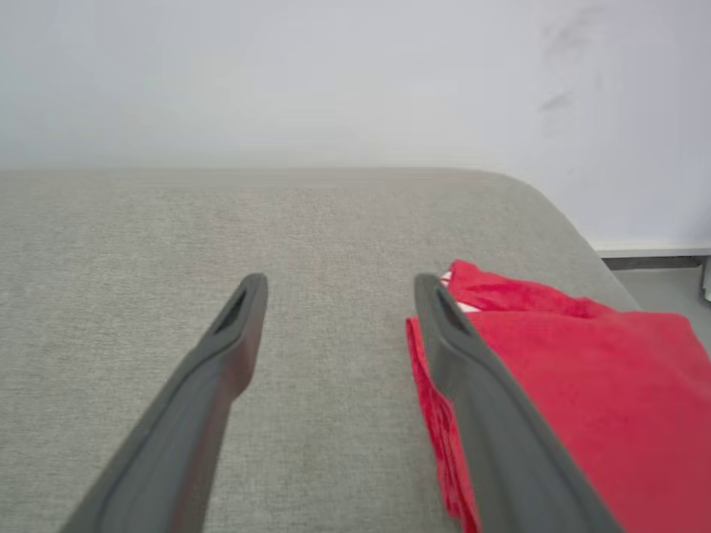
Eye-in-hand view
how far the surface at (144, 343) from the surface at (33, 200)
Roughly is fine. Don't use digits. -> twenty-three centimetres
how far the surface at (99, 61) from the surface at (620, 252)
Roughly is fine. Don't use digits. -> ninety-three centimetres
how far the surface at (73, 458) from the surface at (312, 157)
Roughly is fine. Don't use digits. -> forty-eight centimetres
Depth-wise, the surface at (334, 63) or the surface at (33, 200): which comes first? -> the surface at (33, 200)
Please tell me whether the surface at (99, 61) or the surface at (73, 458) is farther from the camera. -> the surface at (99, 61)
